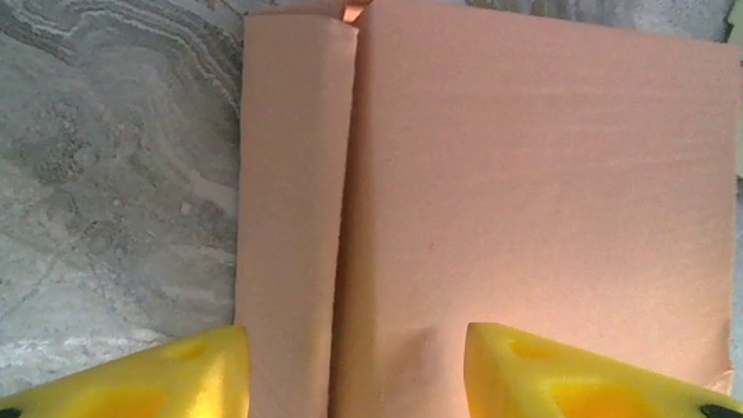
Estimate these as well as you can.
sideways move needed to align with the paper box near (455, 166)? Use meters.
0.019 m right
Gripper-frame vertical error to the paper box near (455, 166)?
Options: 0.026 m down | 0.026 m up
0.026 m up
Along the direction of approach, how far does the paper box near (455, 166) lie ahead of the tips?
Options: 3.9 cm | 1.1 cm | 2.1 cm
2.1 cm
